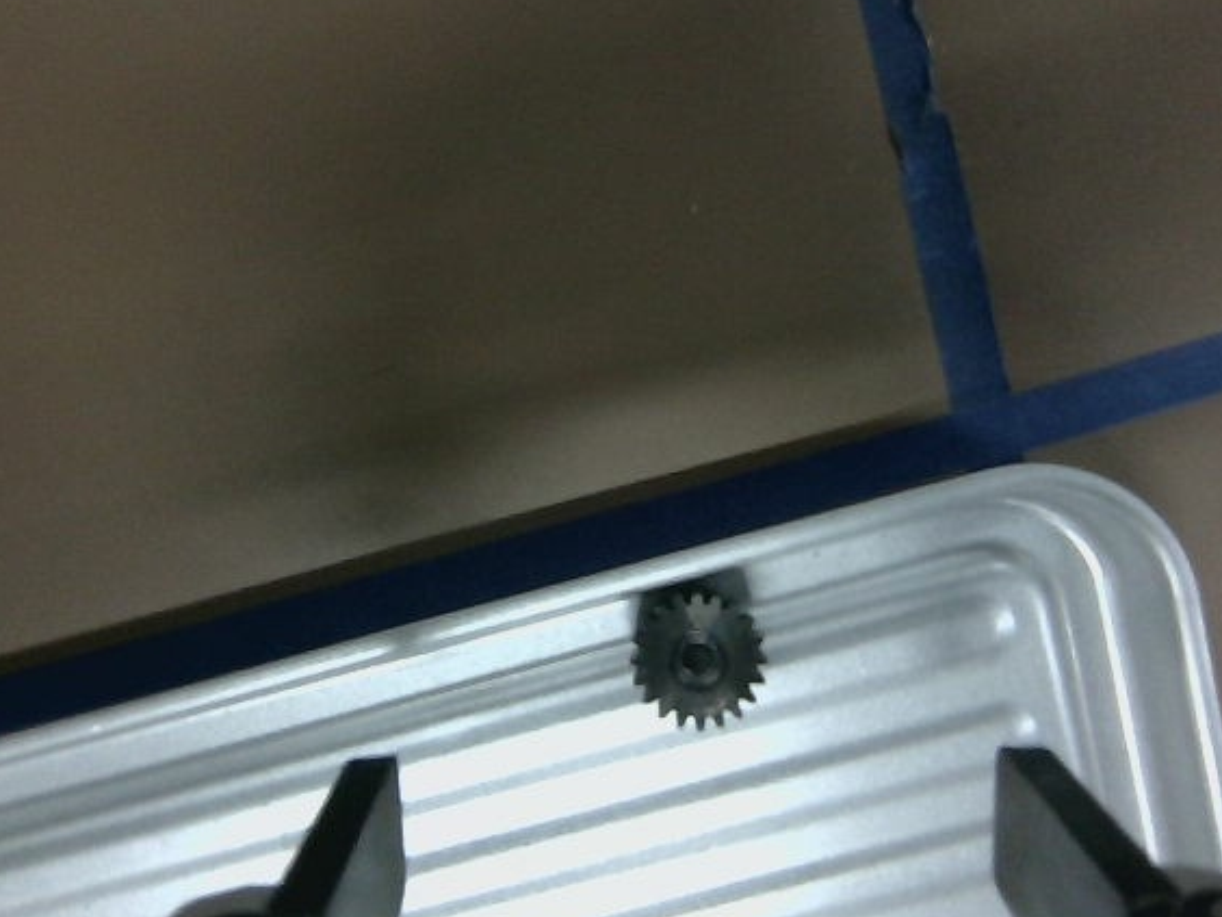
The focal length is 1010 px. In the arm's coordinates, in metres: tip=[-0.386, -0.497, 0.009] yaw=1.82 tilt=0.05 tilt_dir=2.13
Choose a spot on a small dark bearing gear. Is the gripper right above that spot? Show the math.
Small dark bearing gear: at (696, 660)
Spot straight below the gripper: (683, 745)
Offset right in the picture ≈ 0.002 m
Offset up in the picture ≈ 0.018 m
Picture right, in the arm's axes = (cos(yaw), sin(yaw)) = (cos(1.82), sin(1.82)) = (-0.247, 0.969)
Picture up, in the arm's axes = (-sin(yaw), cos(yaw)) = (-0.969, -0.247)
Move = offset right × picture right + offset up × picture up = 0.002 × (-0.247, 0.969) + 0.018 × (-0.969, -0.247) = (-0.018, -0.003) m
Goal = tip + move = (-0.386, -0.497) + (-0.018, -0.003) = (-0.404, -0.500) m
Distance to move = √((-0.018)² + (-0.003)²) = 0.018 m
Lined up (within 0.02 m)? 0.018 < 0.02, so yes
